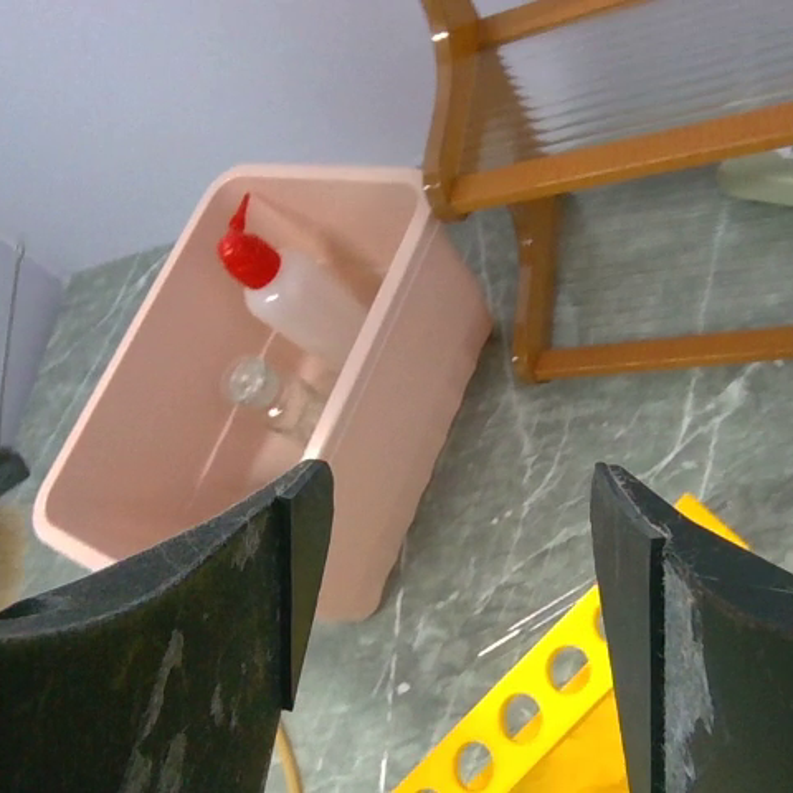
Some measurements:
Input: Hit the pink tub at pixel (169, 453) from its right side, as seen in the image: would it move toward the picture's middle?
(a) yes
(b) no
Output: b
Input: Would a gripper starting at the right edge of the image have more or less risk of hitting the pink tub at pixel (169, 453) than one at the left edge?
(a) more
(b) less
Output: b
